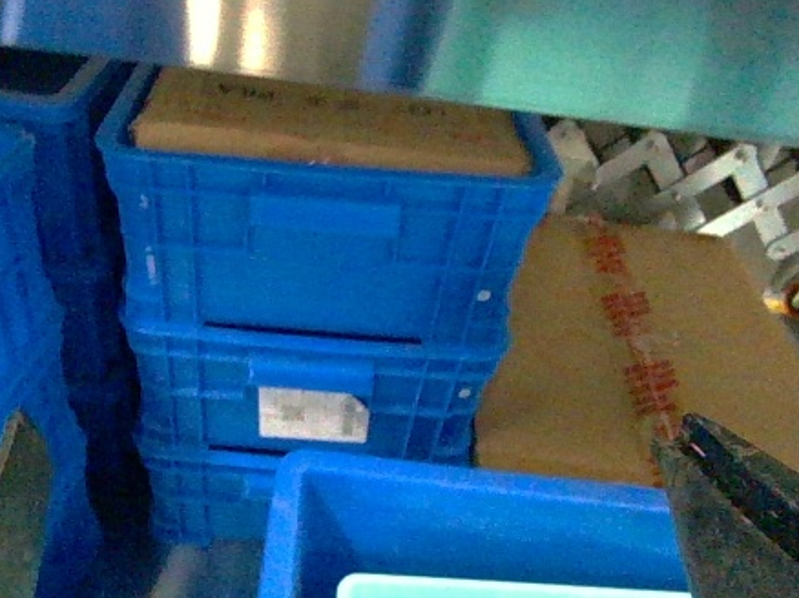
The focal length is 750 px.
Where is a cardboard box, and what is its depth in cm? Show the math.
Pixel: (203, 113)
Endpoints: (144, 107), (519, 140)
Apparent span = sqrt((519 - 144)^2 + (140 - 107)^2) = 376 px
Real span: about 27.6 cm
Distance = focal length * real span / apparent span = 750 * 27.6 / 376 = 55.1 cm
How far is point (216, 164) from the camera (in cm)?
49.6
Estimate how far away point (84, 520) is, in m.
0.725
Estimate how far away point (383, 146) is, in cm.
52.7
